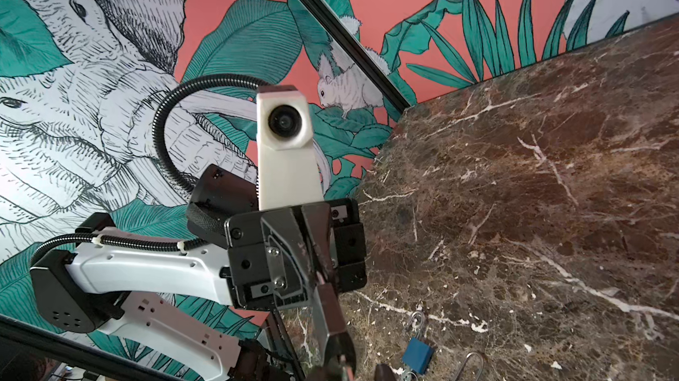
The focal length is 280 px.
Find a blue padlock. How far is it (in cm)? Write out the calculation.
Position in the image: (418, 354)
Edge pixels: (414, 372), (425, 315)
Apparent size = √((425 − 414)² + (372 − 315)²) = 58 px
Physical size ≈ 7.5 cm
Depth = focal length × physical size ÷ apparent size = 280 × 7.5 ÷ 58 = 36.2 cm
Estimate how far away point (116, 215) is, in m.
0.67
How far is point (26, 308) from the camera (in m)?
0.62
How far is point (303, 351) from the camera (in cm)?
60.6
